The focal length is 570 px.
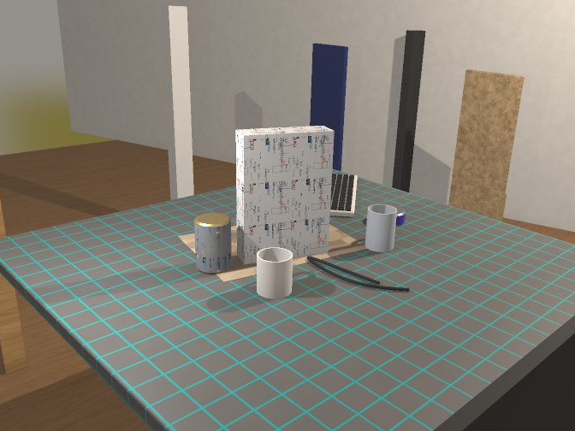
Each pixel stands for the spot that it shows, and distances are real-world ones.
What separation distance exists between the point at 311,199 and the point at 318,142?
127 mm

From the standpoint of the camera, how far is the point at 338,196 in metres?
1.624

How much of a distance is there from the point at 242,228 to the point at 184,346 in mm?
336

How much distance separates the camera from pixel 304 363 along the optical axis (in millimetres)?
892

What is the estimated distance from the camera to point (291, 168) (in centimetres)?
118.6

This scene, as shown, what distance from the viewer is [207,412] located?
0.786 m

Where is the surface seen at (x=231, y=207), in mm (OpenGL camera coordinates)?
(-153, 22, -1565)

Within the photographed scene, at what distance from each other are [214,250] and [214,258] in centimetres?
1.9

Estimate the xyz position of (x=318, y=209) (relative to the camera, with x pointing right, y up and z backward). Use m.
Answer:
(0.069, 0.012, -1.244)

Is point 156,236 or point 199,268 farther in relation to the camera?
point 156,236

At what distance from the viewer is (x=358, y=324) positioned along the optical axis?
1.004 metres

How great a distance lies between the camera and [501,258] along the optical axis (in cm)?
128.0

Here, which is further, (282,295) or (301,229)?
(301,229)

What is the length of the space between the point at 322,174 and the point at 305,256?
192mm

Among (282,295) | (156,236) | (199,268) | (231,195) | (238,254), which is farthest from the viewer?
(231,195)

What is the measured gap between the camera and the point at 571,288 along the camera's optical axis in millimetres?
1146

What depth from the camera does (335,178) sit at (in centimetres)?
178.8
